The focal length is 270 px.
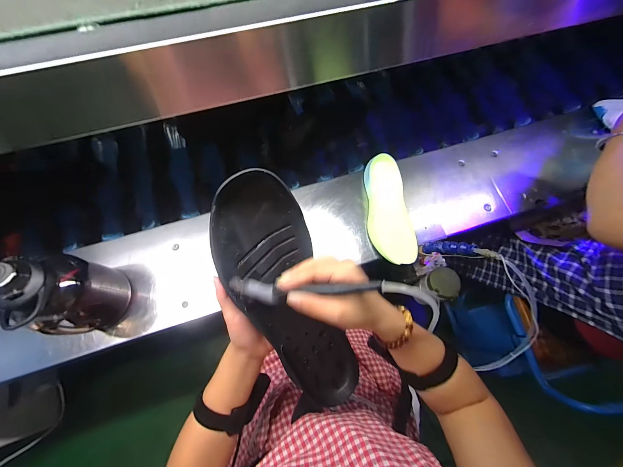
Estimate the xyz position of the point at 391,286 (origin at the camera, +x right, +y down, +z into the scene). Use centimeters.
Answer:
(7.8, 5.2, 26.7)

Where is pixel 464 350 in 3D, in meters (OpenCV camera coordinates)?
(0.650, 0.498, 1.157)

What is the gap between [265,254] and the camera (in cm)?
34.0

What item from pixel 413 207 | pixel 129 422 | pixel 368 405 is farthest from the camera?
pixel 129 422

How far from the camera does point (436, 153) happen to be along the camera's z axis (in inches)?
30.97

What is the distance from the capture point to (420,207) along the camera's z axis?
27.98 inches

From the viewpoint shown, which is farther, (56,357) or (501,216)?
(501,216)

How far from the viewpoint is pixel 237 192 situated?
12.12 inches

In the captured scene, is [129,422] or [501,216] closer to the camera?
[501,216]

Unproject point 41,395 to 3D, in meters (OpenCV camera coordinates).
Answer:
(-0.974, 0.586, 0.983)

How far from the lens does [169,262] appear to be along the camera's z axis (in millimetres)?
642

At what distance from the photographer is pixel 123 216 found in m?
0.75

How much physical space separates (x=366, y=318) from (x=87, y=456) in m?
1.50

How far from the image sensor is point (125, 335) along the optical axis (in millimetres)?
585

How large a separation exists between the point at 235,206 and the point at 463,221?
0.62 m

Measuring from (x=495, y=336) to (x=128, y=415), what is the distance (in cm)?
155.0

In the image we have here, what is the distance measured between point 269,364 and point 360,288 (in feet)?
0.77

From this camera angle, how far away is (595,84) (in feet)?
2.94

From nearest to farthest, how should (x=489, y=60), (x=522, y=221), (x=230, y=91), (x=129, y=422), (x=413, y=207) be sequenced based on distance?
(x=230, y=91) < (x=413, y=207) < (x=522, y=221) < (x=489, y=60) < (x=129, y=422)

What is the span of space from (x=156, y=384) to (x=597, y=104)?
6.471ft

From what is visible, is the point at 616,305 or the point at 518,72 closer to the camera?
the point at 616,305

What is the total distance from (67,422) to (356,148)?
1502 millimetres

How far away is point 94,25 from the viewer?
11.89 inches
